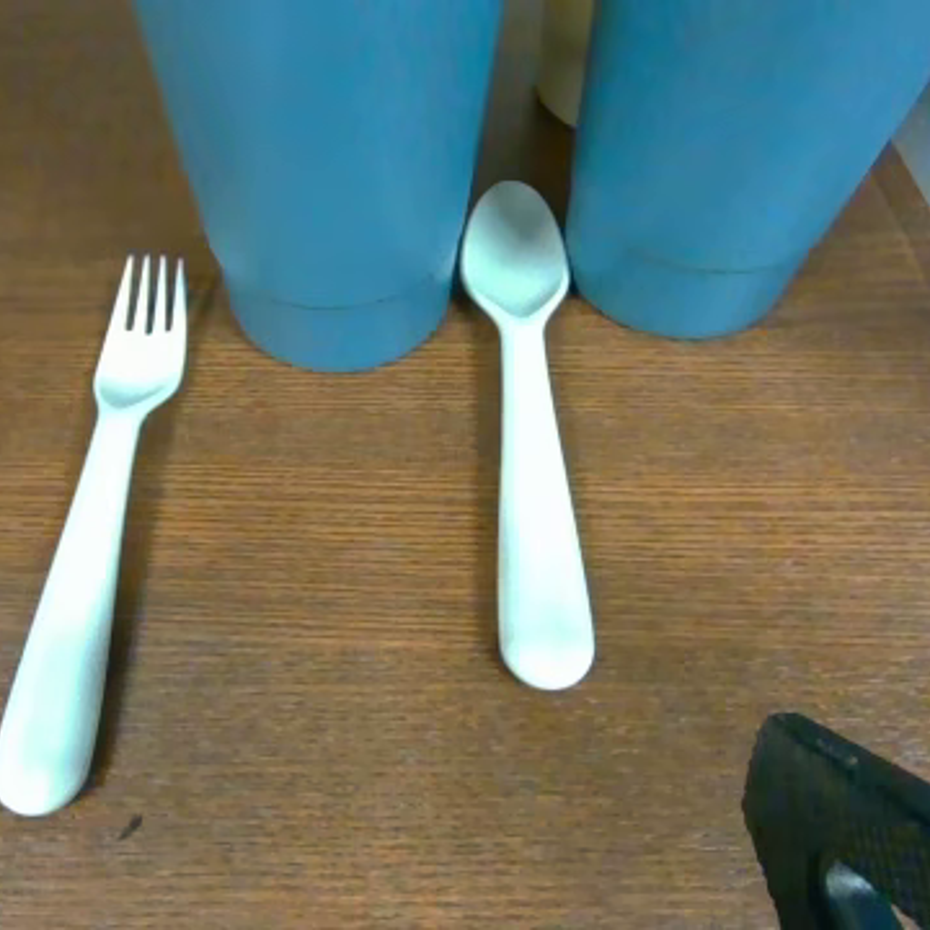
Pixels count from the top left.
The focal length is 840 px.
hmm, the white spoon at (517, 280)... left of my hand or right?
Right!
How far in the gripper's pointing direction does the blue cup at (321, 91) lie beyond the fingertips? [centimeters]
Looks like 11.4 centimeters.
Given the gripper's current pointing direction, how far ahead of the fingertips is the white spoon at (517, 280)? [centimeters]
18.3 centimeters forward.
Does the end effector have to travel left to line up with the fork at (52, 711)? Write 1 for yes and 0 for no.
1
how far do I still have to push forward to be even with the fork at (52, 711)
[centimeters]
Roughly 7.5 centimeters.
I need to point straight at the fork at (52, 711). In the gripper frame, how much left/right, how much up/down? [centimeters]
Shift 6.8 centimeters left and 6.1 centimeters down.
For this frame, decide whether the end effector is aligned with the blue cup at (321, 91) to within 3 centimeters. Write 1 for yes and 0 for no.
0
